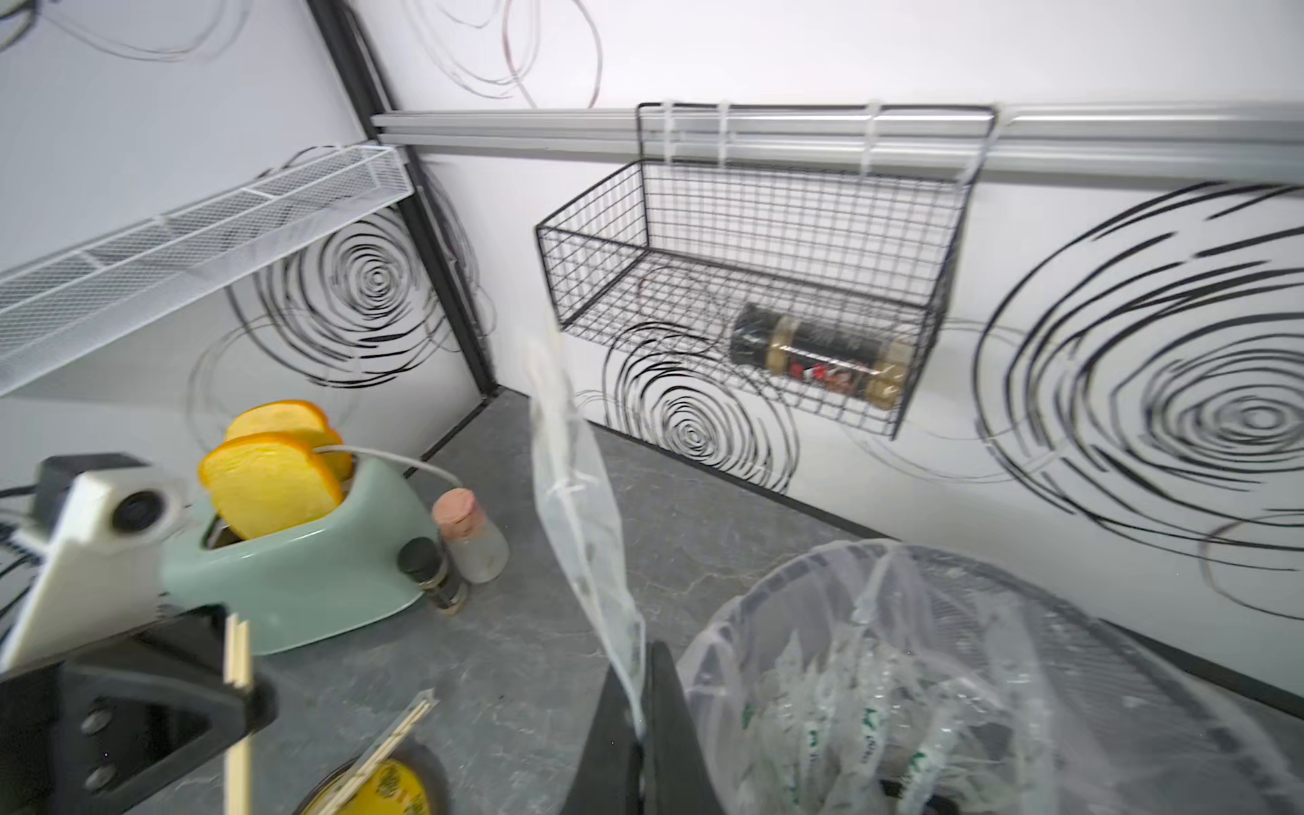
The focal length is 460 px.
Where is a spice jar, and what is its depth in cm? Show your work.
Position in the image: (477, 545)
Edges: (446, 492), (495, 576)
Size in pixels = √((495 - 446)² + (576 - 492)²) = 97 px
Actual size ≈ 12.1 cm
Depth = focal length · actual size / size in pixels = 460 · 12.1 / 97 = 57.4 cm
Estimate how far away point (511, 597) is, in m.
0.554
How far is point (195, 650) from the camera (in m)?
0.209
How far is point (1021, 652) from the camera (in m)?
0.233
